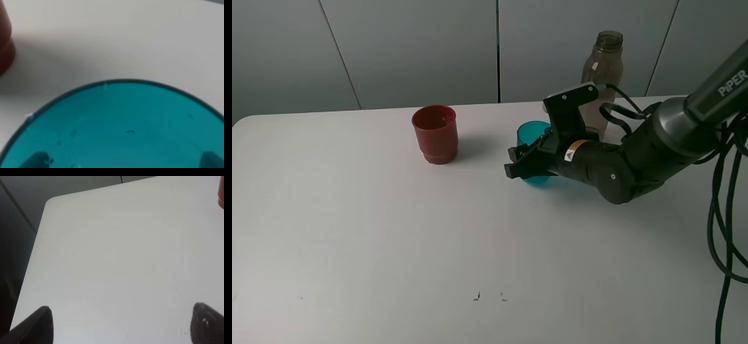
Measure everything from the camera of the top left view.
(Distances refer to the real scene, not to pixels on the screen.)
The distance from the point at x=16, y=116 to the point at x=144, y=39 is 4.7 inches.
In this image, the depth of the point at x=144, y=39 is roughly 9.6 inches.
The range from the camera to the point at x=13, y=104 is 8.3 inches.
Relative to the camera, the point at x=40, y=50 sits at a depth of 9.4 inches.
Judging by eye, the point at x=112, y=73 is 8.7 inches from the camera.
